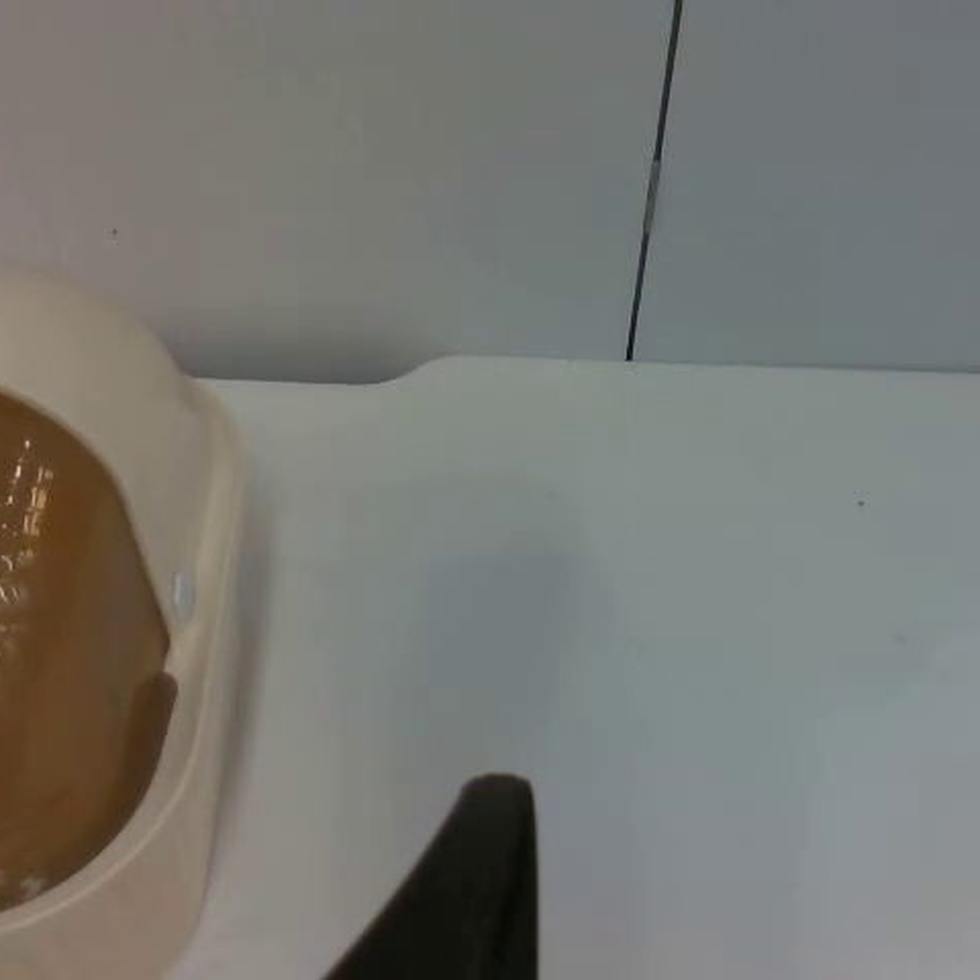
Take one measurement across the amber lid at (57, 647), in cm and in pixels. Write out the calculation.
Physical size ~ 14.1 cm
Opposite edges: (57, 425), (57, 883)
Apparent size = 883 - 425 = 458 px
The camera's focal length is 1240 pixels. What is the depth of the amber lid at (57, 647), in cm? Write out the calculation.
Distance from the camera = focal length * physical size / apparent size = 1240 * 14.1 / 458 = 38.2 cm
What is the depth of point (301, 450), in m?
0.684
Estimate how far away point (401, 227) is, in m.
0.673
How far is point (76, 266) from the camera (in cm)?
68.9
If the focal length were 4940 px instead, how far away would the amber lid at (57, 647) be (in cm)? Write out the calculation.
Distance from the camera = focal length * physical size / apparent size = 4940 * 14.1 / 458 = 152.1 cm
